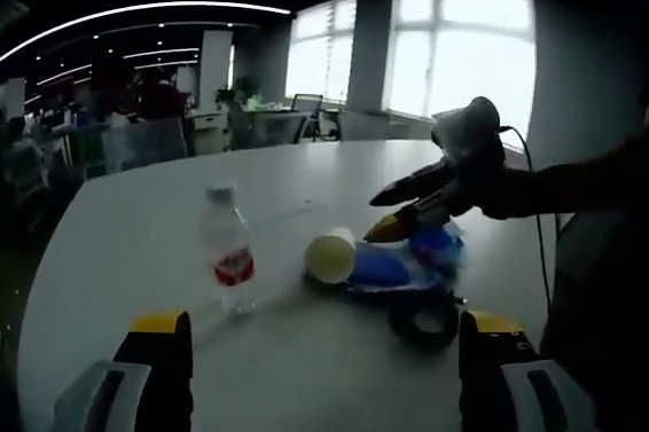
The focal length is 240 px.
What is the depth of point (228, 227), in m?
0.227
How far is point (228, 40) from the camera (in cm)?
422.7
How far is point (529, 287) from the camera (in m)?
0.330
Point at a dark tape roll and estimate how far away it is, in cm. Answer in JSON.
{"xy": [427, 320], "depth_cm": 29.1}
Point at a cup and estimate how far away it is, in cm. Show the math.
Position in the image: (328, 259)
Edges: (304, 255), (354, 255)
Size in the image = 354 - 304 = 50 px
Actual size: about 7.1 cm
Distance = focal length * actual size / size in the image = 240 * 7.1 / 50 = 34.1 cm
